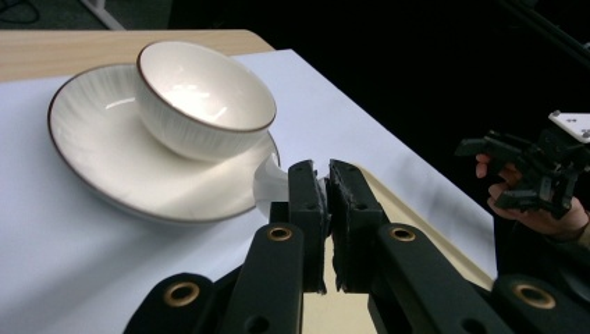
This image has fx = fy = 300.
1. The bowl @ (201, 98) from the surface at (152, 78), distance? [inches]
Estimated: 1.8 inches.
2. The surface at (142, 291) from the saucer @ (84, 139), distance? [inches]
Estimated: 4.8 inches.
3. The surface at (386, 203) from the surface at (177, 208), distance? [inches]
Estimated: 10.7 inches.
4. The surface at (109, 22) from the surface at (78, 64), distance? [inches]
Estimated: 61.0 inches.
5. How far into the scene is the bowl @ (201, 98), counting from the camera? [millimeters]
284 millimeters, roughly.
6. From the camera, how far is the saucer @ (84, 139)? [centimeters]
Roughly 22.3 centimeters from the viewpoint.
